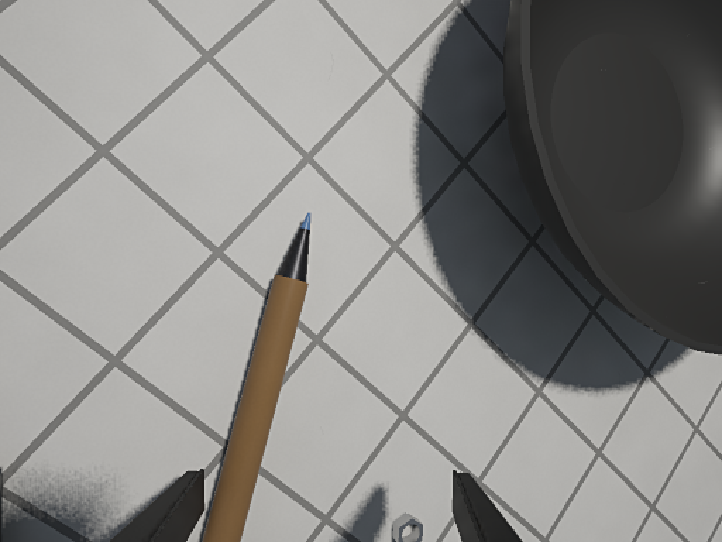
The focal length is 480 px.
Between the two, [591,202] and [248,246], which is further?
[591,202]

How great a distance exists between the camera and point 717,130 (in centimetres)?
22.7

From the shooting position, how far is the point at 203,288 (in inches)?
6.01

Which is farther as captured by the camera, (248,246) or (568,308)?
(568,308)

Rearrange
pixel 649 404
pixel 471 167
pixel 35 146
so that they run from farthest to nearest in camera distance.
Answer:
pixel 649 404 → pixel 471 167 → pixel 35 146

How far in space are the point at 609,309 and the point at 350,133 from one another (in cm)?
13.8

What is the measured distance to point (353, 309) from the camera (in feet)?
0.56

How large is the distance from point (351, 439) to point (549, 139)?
14.1 centimetres

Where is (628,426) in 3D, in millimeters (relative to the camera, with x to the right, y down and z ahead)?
(120, 70, 218)

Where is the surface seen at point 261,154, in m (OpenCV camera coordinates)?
(-0.033, -0.038, 0.159)

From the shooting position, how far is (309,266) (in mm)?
165

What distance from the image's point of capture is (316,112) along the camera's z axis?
166 mm

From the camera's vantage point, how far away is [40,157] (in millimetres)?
137

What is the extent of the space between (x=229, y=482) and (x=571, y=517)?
14.9 centimetres

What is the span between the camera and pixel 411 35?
179mm

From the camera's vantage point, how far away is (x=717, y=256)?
21.0cm

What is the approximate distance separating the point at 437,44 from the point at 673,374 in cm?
18.5
